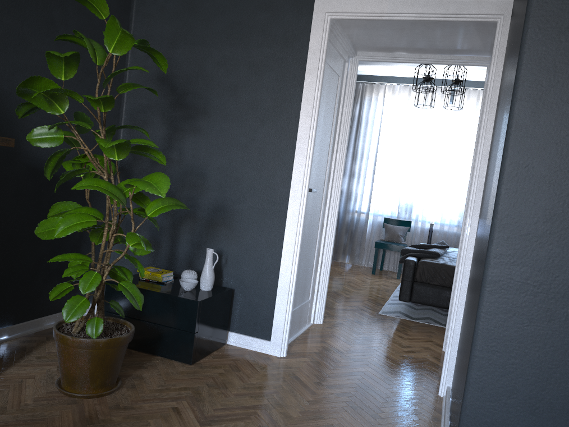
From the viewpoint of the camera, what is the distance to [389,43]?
3654 millimetres

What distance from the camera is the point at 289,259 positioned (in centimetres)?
319

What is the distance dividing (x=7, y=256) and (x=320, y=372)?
197 centimetres

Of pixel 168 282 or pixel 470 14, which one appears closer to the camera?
pixel 470 14

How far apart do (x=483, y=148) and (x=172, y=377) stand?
2.14 meters

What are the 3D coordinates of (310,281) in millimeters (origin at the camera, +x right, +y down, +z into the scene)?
(206, 540, 3919)

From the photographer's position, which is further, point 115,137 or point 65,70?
point 115,137

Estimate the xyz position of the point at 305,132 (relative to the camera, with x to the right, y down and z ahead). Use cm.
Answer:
(13, -51, 314)

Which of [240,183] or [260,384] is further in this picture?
[240,183]

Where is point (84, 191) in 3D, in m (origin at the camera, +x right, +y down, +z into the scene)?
(-1.35, -0.15, 3.37)

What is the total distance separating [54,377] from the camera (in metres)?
2.51

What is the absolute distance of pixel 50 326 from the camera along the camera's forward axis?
127 inches

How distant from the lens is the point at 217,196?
3.39 metres

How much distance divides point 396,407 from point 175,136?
2251 mm

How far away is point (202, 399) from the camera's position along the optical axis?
249 centimetres

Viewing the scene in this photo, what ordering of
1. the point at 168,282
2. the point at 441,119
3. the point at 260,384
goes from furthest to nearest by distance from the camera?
the point at 441,119 > the point at 168,282 > the point at 260,384

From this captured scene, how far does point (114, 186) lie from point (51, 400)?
40.5 inches

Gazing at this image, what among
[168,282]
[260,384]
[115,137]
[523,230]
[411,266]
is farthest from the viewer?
[411,266]

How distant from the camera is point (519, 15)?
79.6 inches

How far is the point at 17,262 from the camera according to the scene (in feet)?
9.60

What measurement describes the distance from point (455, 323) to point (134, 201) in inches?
75.6

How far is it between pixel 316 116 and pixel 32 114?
1.68 m

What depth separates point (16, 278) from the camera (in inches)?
116
